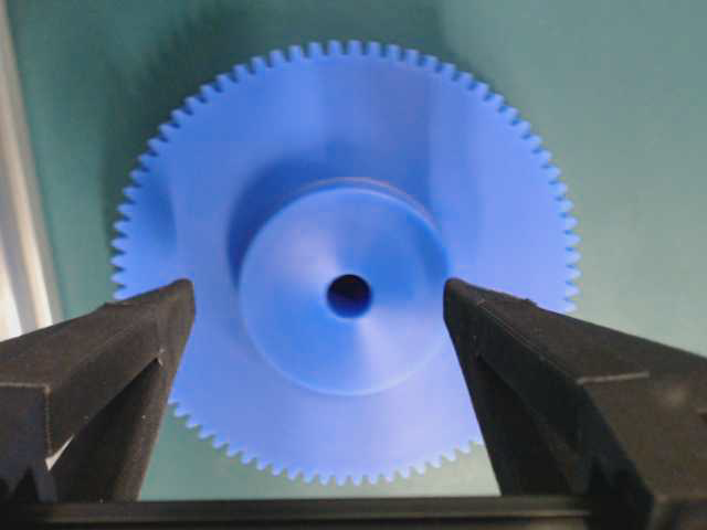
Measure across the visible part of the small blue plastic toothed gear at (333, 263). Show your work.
Real size ≈ 12.5 cm
Edges: (214, 442), (461, 73)
Size in the image = √((461 − 214)² + (442 − 73)²) = 444 px
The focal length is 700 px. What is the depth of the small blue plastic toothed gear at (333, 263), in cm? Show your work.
Distance from the camera = focal length × real size / size in the image = 700 × 12.5 / 444 = 19.7 cm
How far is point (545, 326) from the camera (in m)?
0.12
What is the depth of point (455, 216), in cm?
18.6
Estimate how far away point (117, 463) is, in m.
0.13
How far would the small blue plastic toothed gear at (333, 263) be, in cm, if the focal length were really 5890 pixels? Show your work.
Distance from the camera = focal length × real size / size in the image = 5890 × 12.5 / 444 = 165.8 cm
